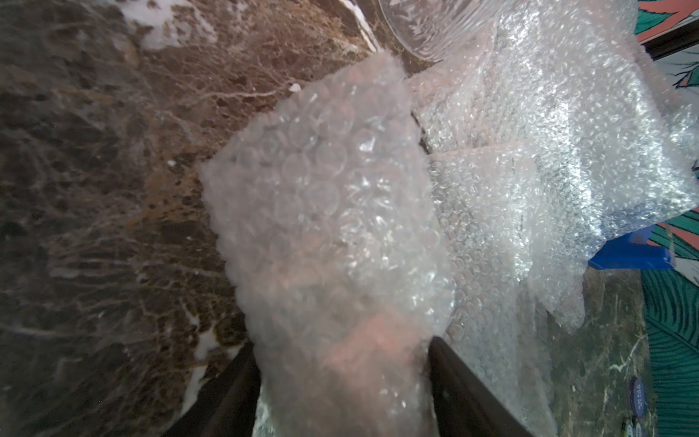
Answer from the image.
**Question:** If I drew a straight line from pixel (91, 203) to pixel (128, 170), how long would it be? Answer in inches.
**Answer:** 0.6 inches

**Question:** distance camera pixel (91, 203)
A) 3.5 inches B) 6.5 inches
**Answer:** A) 3.5 inches

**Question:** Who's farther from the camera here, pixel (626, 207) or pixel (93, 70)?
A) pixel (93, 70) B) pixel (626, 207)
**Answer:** B) pixel (626, 207)

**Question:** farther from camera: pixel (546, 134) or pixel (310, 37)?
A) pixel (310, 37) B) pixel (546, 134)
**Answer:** B) pixel (546, 134)

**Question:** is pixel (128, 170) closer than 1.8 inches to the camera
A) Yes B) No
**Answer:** B) No

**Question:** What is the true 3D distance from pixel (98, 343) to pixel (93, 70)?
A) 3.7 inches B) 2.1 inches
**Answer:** A) 3.7 inches

